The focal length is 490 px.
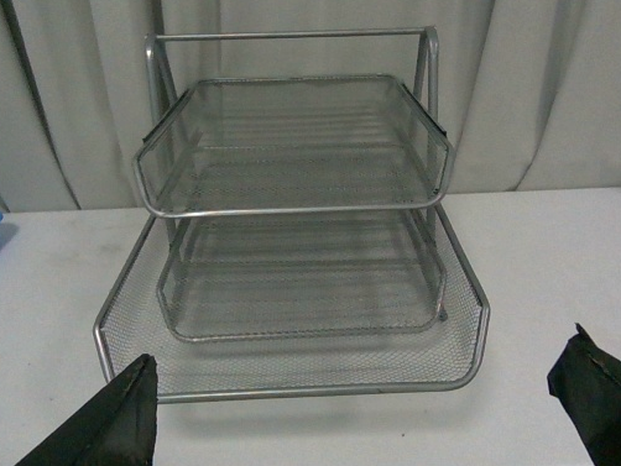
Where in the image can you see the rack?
(292, 228)

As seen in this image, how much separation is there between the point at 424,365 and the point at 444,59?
0.463 metres

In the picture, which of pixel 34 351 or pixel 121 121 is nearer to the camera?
pixel 34 351

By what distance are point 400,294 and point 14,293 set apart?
1.500 feet

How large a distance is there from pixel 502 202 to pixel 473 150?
94 millimetres

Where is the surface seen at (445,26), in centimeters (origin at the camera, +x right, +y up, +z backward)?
(17.4, 26.6, -64.2)

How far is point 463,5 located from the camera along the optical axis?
63.0 centimetres

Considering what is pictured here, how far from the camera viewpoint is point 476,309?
1.115ft

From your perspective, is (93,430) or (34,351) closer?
(93,430)

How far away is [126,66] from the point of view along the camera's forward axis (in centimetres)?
63.0

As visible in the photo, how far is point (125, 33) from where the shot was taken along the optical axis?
611 millimetres

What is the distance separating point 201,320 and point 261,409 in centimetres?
14.1

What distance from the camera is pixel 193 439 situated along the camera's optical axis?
391 mm

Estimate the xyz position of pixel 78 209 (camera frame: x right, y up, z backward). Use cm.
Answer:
(-36.5, 3.7, -76.5)

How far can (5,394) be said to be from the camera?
0.438 meters

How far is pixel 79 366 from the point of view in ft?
1.534

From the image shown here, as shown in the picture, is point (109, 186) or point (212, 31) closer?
point (212, 31)

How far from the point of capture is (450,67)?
2.193 feet
